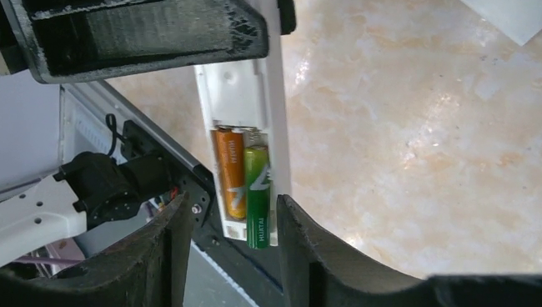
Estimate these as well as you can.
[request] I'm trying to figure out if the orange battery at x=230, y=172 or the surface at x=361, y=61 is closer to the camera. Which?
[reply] the orange battery at x=230, y=172
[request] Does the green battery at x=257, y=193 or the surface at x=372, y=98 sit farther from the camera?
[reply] the surface at x=372, y=98
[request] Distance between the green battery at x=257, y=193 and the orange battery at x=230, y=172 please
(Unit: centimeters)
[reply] 1.4 cm
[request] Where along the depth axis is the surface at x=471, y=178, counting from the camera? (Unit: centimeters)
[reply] 29.9 cm
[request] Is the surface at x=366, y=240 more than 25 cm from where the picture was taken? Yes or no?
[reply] yes
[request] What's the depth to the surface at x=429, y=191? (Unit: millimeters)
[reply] 321 mm
